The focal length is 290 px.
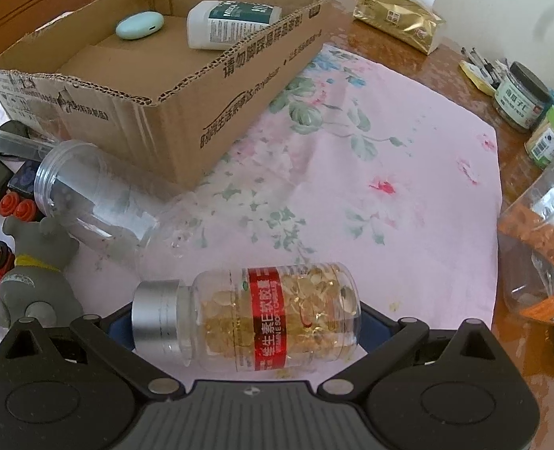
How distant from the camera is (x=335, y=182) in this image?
0.20 m

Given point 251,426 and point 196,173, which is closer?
point 251,426

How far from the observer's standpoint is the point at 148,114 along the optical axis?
4.37 inches

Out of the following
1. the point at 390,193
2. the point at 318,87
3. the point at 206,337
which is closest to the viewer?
the point at 206,337

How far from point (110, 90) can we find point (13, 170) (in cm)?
16.4

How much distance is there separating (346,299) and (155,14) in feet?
1.16

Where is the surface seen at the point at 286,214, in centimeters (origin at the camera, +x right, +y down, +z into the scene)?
(0.6, -0.6, 18.0)

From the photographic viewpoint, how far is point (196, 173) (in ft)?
0.54

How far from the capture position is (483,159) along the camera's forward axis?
237mm

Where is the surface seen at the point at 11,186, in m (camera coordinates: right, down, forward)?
(-0.179, -0.028, 0.139)

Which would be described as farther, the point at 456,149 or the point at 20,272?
the point at 456,149

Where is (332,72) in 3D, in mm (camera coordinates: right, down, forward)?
(59, -155, 270)

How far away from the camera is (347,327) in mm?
109

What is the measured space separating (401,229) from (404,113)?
0.13 metres

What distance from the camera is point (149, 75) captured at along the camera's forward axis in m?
0.22

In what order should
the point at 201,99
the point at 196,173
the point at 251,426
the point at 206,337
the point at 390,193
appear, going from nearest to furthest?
the point at 251,426 < the point at 206,337 < the point at 201,99 < the point at 196,173 < the point at 390,193

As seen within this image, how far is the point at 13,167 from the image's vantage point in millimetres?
178

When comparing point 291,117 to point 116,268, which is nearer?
point 116,268

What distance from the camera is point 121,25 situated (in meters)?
0.24

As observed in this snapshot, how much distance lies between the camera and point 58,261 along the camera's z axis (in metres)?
0.13

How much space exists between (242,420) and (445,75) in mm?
441

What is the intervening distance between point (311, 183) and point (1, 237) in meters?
0.23

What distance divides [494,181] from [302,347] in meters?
0.25
